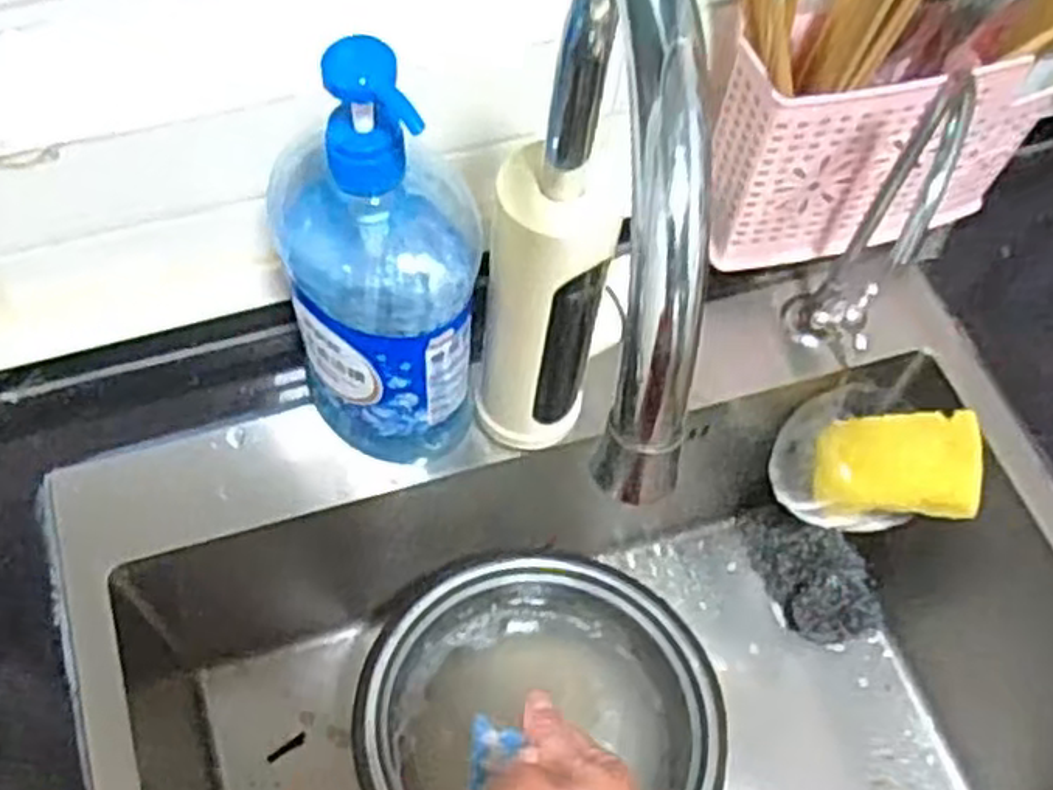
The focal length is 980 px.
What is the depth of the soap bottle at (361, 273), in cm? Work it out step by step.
Opposite edges: (328, 47), (433, 458)
True size: about 22.1 cm
Apparent size = sqrt((433 - 328)^2 + (458 - 47)^2) = 424 px
Distance from the camera = focal length * true size / apparent size = 980 * 22.1 / 424 = 51.1 cm
